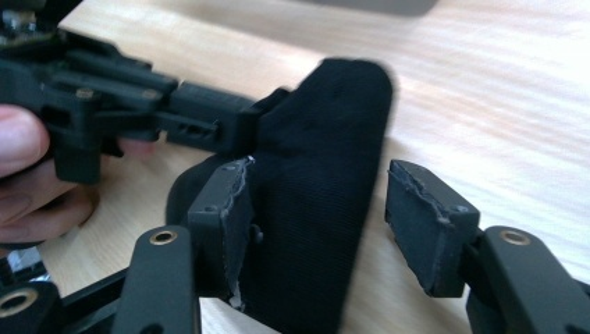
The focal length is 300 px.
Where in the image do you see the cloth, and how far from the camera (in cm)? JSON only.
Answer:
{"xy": [313, 159], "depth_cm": 11.8}

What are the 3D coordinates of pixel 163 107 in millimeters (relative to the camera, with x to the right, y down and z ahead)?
(-55, -25, 127)

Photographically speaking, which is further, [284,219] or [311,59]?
[311,59]

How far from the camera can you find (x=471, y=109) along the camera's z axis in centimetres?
12.5

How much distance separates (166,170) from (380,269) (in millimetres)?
128

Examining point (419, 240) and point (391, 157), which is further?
point (391, 157)

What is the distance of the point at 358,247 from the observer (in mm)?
101

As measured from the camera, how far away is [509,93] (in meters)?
0.123

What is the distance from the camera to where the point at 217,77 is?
0.648ft

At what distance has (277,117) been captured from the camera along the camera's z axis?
12.9cm

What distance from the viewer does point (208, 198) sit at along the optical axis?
74mm

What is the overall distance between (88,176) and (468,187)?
0.163 metres

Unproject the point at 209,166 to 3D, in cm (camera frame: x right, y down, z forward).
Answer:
(-3.6, 0.0, 12.8)

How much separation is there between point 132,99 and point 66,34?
6.7 centimetres

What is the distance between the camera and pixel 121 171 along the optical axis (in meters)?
0.187

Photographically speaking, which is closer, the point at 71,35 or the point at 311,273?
the point at 311,273

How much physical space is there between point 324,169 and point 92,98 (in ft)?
0.288

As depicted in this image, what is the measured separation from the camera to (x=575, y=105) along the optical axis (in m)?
0.112
